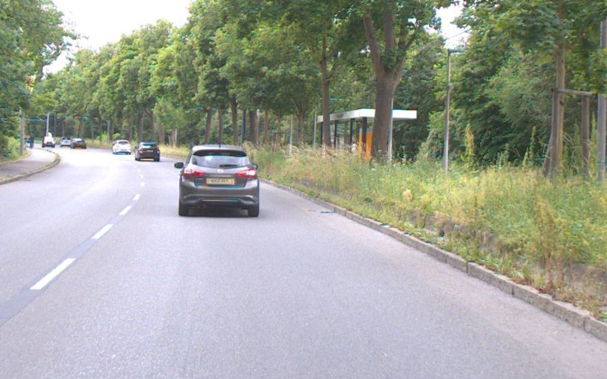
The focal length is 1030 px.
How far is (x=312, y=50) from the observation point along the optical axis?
3749 cm

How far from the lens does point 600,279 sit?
983cm

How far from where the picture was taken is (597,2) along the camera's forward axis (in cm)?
1397

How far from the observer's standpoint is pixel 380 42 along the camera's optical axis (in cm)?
3497

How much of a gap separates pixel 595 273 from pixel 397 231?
799cm

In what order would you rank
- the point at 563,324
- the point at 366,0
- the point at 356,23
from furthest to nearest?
the point at 356,23 → the point at 366,0 → the point at 563,324

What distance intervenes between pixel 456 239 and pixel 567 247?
3654 millimetres

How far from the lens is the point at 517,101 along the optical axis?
197 ft

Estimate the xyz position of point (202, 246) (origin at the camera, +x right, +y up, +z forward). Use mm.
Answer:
(-1543, -825, 15615)

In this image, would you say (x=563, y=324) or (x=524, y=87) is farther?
(x=524, y=87)

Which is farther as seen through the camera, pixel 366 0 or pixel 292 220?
pixel 366 0

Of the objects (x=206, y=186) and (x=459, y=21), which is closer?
(x=459, y=21)

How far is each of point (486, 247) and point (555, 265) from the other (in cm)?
354

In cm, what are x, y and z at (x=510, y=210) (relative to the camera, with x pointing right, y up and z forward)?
(266, -25, 1339)

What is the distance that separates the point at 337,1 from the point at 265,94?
16.2m

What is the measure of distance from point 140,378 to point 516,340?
128 inches

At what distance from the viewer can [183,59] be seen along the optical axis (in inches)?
3010

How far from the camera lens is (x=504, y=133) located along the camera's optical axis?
64555 mm

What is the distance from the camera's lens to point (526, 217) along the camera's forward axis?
1247 cm

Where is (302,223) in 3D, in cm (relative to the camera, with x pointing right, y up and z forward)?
(-3, -65, 2104)

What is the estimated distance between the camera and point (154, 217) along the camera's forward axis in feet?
70.4

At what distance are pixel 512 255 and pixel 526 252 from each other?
0.80 ft

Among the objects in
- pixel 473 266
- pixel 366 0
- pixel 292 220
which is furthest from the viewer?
pixel 366 0
